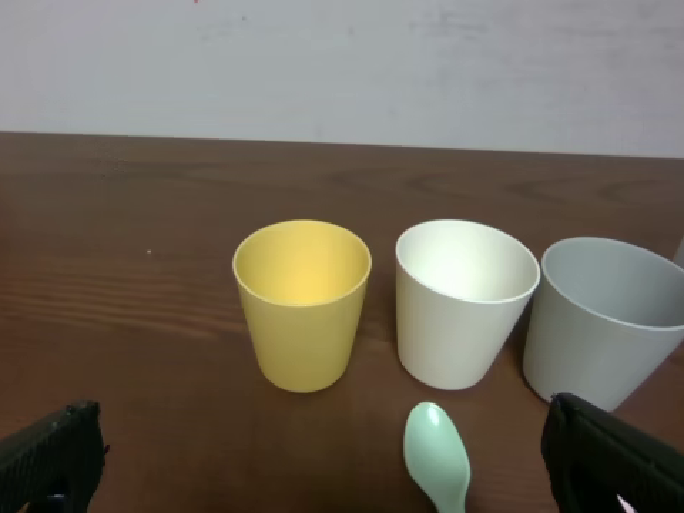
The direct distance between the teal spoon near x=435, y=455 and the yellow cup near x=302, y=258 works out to 13.5 centimetres.
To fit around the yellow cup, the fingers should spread 6.6 centimetres.
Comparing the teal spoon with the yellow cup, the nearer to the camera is the teal spoon.
